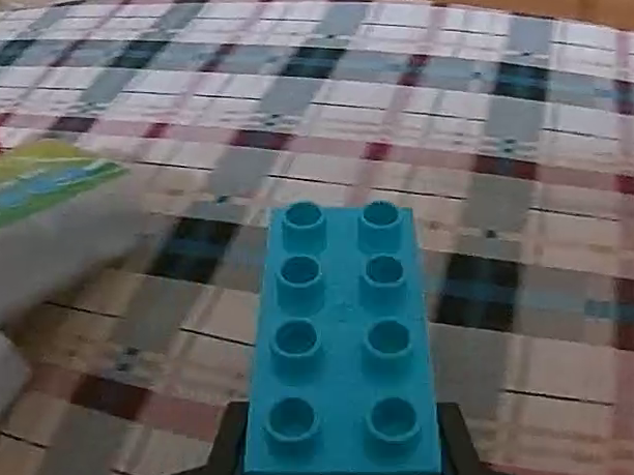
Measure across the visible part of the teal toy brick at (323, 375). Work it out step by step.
True size ≈ 3.0 cm
Edges: (252, 375), (431, 375)
Size in the image = 431 − 252 = 179 px
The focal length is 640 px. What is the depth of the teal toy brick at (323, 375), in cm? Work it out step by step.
Distance from the camera = focal length × true size / size in the image = 640 × 3.0 / 179 = 10.7 cm
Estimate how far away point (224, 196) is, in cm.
20.2
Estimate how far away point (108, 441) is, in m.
0.144
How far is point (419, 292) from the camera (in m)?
0.119
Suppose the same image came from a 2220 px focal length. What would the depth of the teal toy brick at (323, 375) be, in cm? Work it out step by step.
Distance from the camera = focal length × true size / size in the image = 2220 × 3.0 / 179 = 37.2 cm
